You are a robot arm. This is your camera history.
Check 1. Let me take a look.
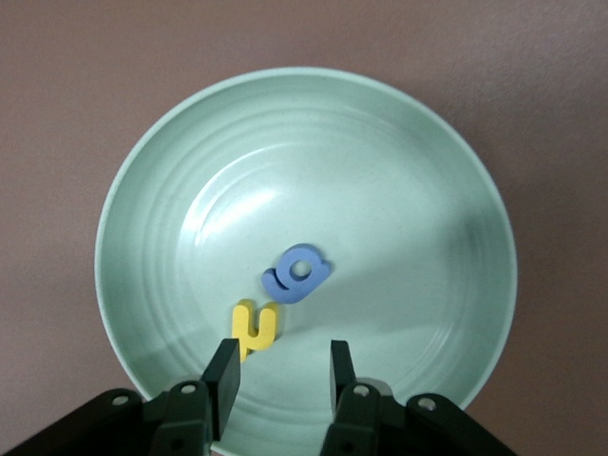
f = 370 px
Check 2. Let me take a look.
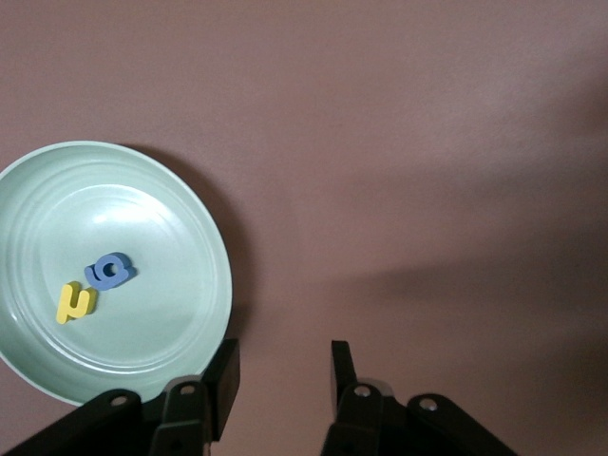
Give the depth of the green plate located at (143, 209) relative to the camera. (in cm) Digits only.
27.4
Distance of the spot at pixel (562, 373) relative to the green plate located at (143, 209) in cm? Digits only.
34.3
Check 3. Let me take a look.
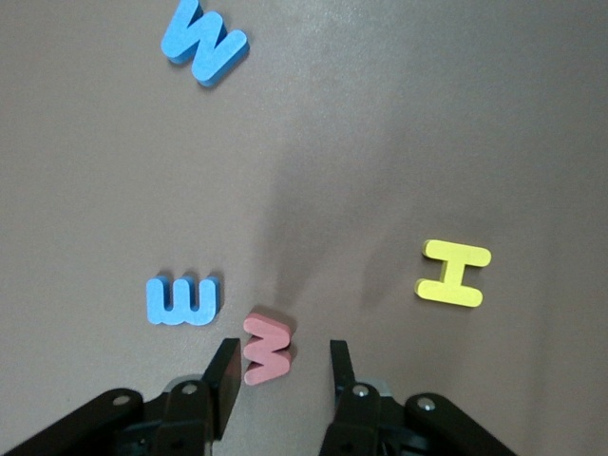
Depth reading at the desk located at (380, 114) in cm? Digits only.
18.3
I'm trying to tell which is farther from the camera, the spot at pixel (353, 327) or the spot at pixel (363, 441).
spot at pixel (353, 327)
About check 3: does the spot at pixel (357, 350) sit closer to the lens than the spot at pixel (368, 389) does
No.
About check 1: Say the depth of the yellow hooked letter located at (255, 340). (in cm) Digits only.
19.6
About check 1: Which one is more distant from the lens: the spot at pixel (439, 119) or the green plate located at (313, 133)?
green plate located at (313, 133)
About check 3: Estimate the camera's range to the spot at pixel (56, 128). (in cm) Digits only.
19.3
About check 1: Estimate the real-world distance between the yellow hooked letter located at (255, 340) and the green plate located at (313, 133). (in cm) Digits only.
11.2
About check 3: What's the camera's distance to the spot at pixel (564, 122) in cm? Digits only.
17.8
